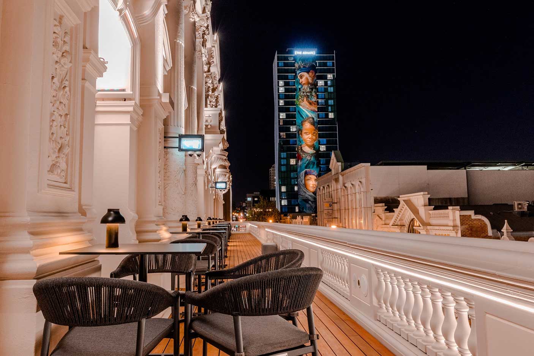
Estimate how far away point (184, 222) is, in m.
6.648
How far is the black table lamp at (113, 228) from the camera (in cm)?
275.4
